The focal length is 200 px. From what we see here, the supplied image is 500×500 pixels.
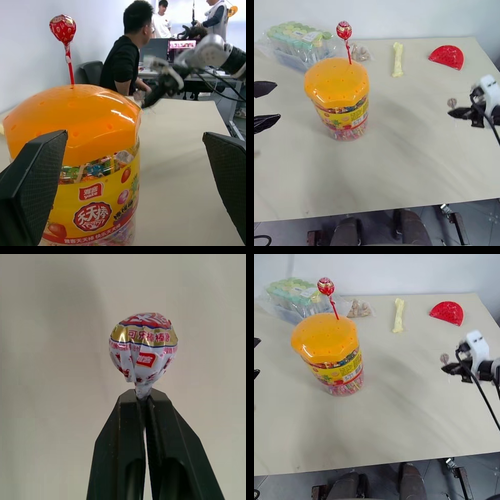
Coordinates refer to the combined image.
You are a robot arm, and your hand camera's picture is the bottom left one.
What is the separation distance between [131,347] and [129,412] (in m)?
0.02

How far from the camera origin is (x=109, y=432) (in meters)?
0.07

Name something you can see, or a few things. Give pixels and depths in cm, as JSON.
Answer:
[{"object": "white lollipop", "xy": [143, 344], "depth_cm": 7.3}]

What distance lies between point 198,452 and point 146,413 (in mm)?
26

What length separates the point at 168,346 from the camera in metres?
0.07

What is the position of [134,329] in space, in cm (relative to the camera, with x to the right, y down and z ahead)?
(0.4, -1.8, 7.5)

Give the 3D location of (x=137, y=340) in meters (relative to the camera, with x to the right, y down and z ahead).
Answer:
(0.005, -0.013, 0.074)

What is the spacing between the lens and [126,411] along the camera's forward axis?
75mm

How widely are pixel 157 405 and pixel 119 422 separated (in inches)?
0.66

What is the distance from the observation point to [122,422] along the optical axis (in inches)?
2.75

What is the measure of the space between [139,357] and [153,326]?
0.044 feet

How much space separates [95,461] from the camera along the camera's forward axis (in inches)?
2.43

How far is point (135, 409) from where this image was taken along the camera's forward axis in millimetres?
77

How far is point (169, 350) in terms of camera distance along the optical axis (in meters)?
0.08

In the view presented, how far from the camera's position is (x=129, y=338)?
2.94 inches
